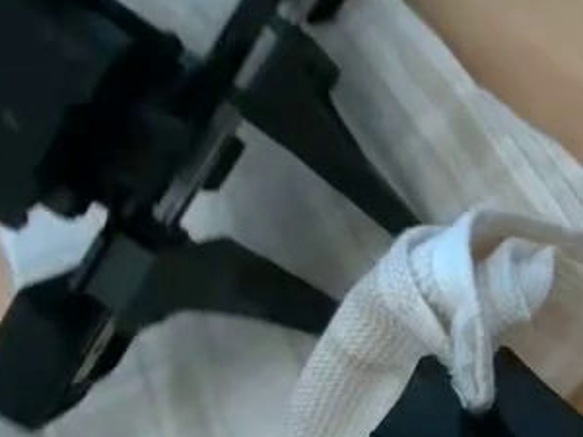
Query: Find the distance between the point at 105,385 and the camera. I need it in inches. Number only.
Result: 11.2
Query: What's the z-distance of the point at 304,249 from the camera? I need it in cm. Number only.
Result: 24.0
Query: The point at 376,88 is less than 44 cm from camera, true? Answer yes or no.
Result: yes
